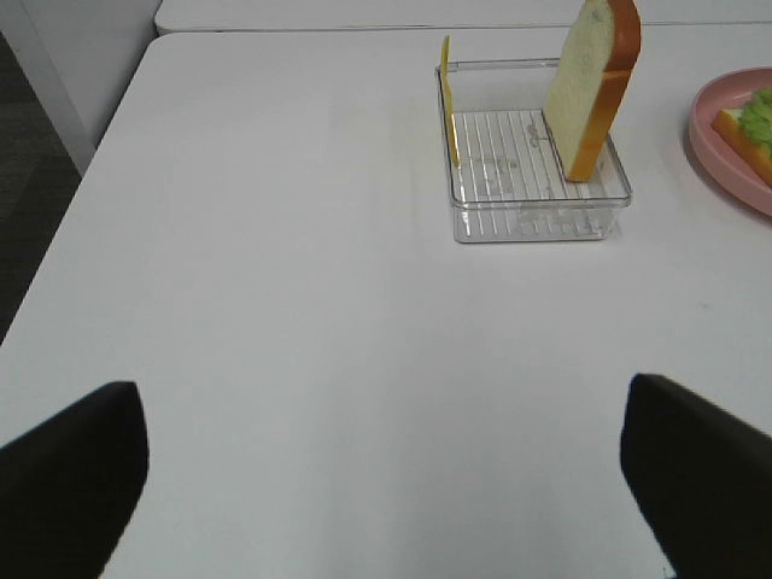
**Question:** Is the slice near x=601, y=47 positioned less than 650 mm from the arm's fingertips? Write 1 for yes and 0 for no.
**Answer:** 1

